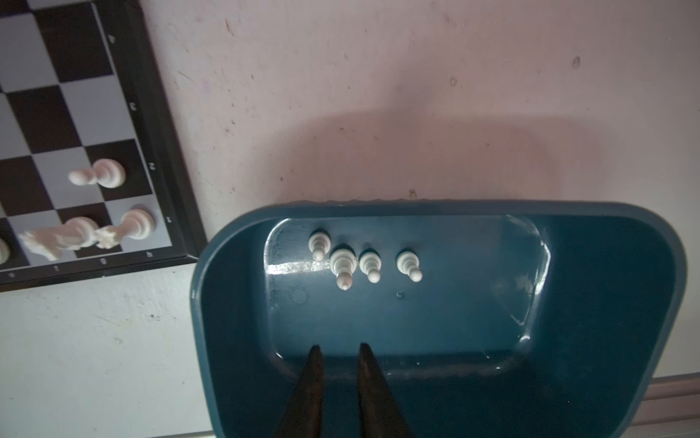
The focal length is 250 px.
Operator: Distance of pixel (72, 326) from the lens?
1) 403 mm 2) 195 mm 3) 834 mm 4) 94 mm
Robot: 2)
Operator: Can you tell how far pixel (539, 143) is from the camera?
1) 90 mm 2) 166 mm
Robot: 2)
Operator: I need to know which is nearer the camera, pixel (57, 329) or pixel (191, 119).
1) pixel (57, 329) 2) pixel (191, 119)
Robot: 2)
